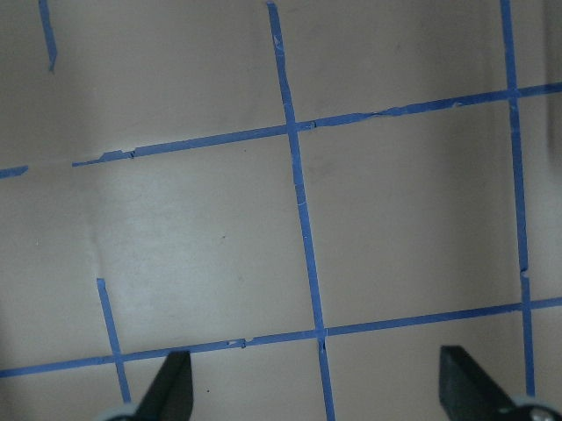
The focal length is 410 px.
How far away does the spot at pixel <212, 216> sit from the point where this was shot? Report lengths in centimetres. 46.2 cm
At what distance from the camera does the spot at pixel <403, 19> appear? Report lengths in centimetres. 42.5 cm
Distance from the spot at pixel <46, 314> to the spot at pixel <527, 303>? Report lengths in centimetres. 56.2 cm
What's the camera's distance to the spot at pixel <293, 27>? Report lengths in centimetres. 42.9 cm
